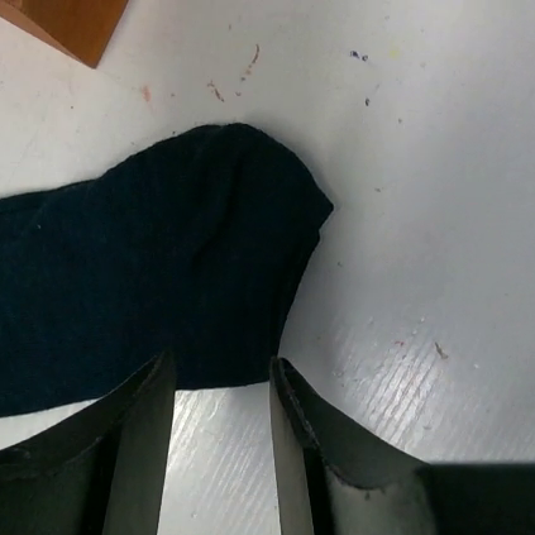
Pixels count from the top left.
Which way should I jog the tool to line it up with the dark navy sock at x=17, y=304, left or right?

left

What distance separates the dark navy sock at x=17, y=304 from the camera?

around 7.6 inches

